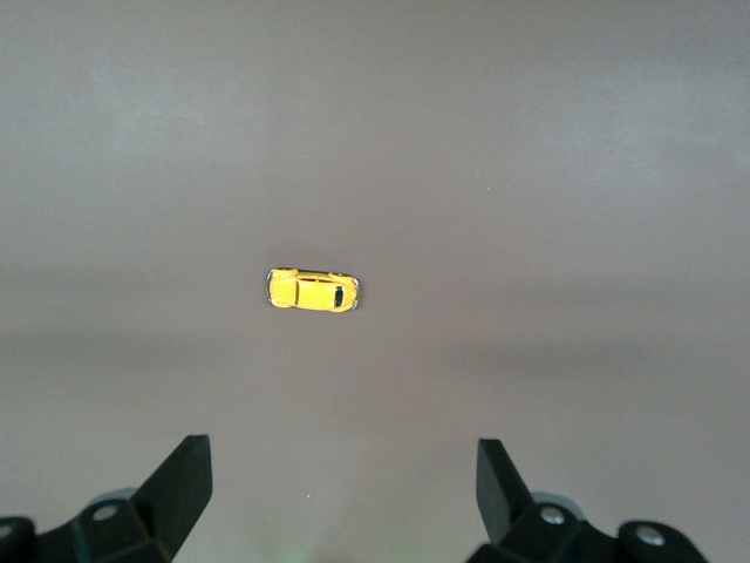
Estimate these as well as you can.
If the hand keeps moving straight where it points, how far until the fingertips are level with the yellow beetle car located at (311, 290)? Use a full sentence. The yellow beetle car located at (311, 290) lies ahead of the gripper tips, along the gripper axis, by 373 mm.
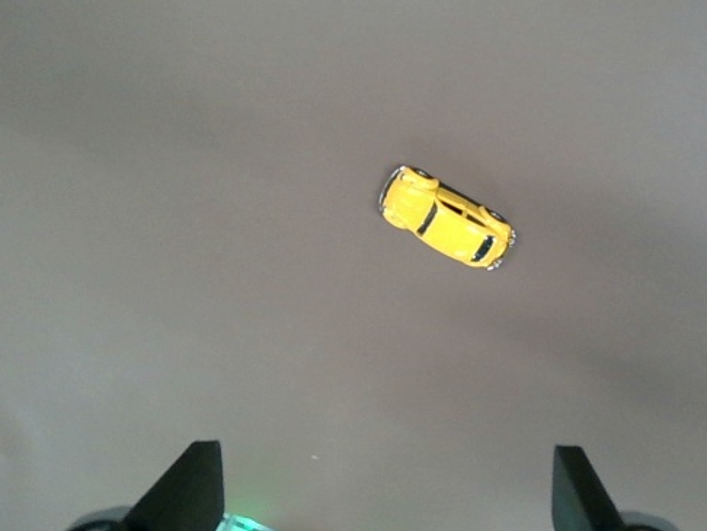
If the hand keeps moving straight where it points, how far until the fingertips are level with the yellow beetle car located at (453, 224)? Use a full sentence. The yellow beetle car located at (453, 224) lies ahead of the gripper tips, along the gripper axis, by 273 mm.
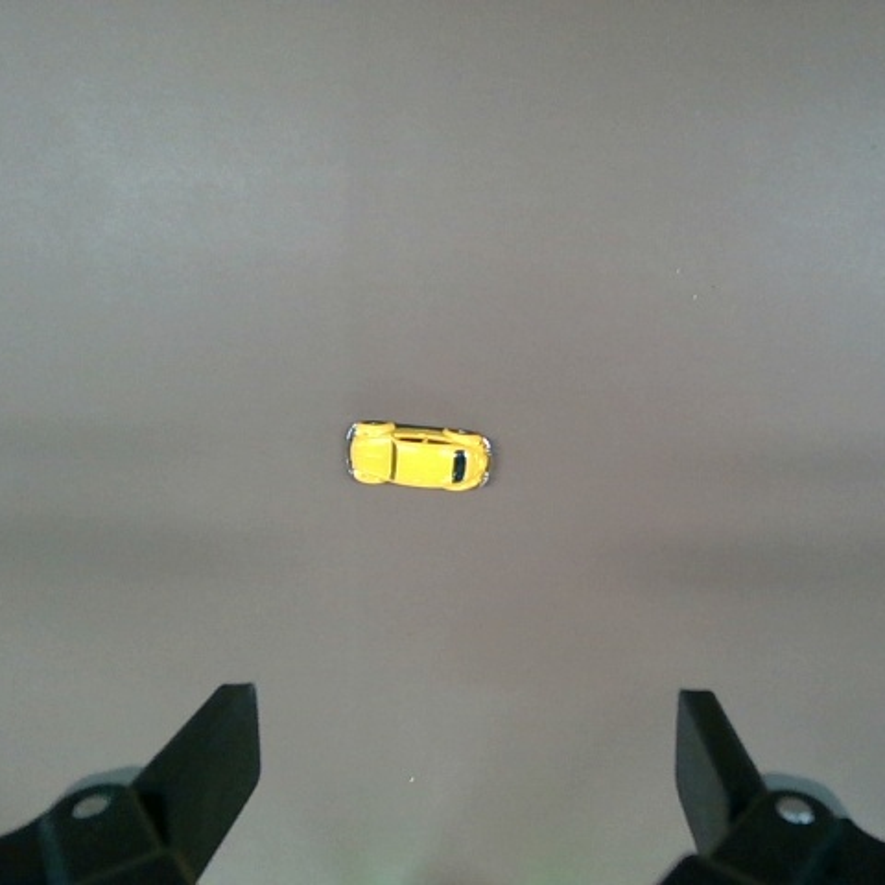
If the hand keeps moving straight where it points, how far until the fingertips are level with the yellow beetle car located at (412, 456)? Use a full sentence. The yellow beetle car located at (412, 456) lies ahead of the gripper tips, along the gripper axis, by 373 mm.
